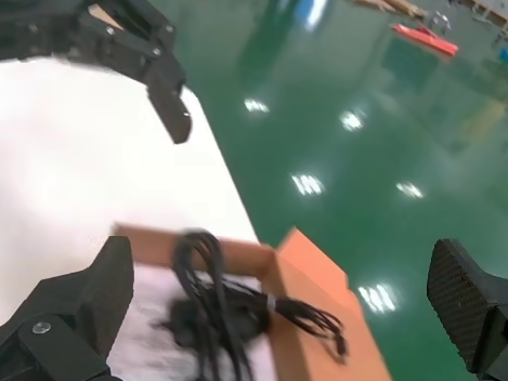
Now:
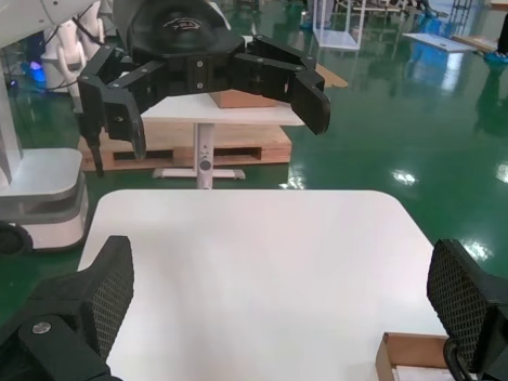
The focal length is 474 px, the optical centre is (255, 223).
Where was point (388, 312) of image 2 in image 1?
[141, 209]
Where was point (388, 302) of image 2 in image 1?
[145, 199]
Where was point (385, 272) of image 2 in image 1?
[152, 167]
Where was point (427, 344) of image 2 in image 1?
[164, 241]
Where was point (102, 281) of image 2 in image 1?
on the gripper
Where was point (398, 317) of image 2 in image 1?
[151, 216]
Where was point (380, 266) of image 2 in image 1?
[150, 161]
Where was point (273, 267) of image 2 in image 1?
[13, 147]
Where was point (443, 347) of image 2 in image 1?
[184, 249]
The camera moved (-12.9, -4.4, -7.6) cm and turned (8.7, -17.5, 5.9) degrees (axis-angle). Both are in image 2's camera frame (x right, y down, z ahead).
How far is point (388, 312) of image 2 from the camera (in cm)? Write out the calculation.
In image 1: (141, 209)
Lens distortion: small
With the camera's turn undone = (141, 209) rotated by (-8.7, 17.5, -5.9) degrees = (291, 285)
Shift in x = 291 - 388 = -97 px
Pixels from centre = 291 - 255 = 36 px
Depth = (focal length · move right - pixels from centre · move ahead) / shift = (474 · (-12.9) - 36 · (-7.6)) / (-97) = (-6114.6 - (-273.6)) / (-97) = -5841 / (-97) = 60.2 cm
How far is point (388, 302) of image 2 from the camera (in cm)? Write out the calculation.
In image 1: (145, 199)
Lens distortion: small
With the camera's turn undone = (145, 199) rotated by (-8.7, 17.5, -5.9) degrees = (293, 275)
Shift in x = 293 - 388 = -95 px
Pixels from centre = 293 - 255 = 38 px
Depth = (focal length · move right - pixels from centre · move ahead) / shift = (474 · (-12.9) - 38 · (-7.6)) / (-95) = (-6114.6 - (-288.8)) / (-95) = -5825.8 / (-95) = 61.3 cm
